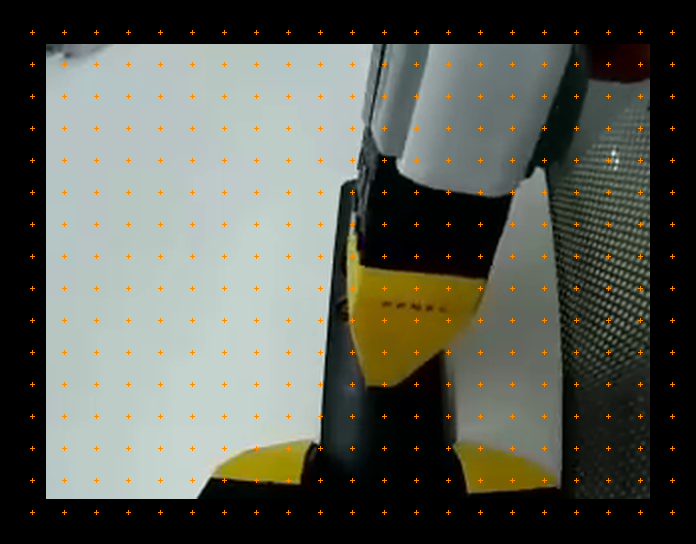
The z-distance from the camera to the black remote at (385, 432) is 10.9 centimeters.
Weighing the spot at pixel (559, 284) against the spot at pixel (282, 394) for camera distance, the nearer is the spot at pixel (282, 394).
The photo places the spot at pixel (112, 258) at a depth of 18.5 centimeters.
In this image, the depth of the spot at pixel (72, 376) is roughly 14.9 centimeters.
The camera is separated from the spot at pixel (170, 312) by 16.5 centimeters.
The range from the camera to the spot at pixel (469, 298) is 8.5 centimeters.
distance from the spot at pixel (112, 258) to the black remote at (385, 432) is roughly 15.5 centimeters
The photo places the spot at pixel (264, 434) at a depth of 13.4 centimeters.
